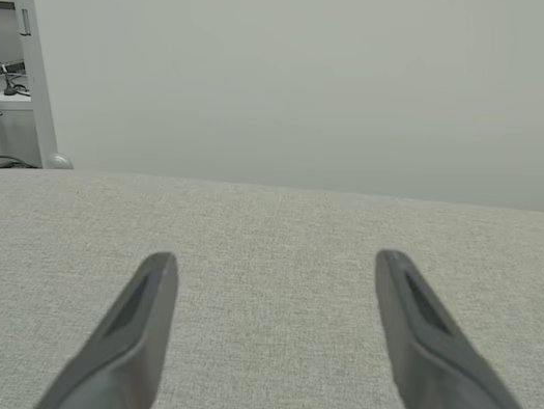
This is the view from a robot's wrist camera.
Guess how far the surface at (524,315) is from the lens.

Approx. 0.336 metres

Compare the depth of the surface at (249,342) and the surface at (410,63); which is closer to the camera?

The surface at (249,342)

Checking: how far is the surface at (458,36) from my camera right now?

Approx. 0.625 metres

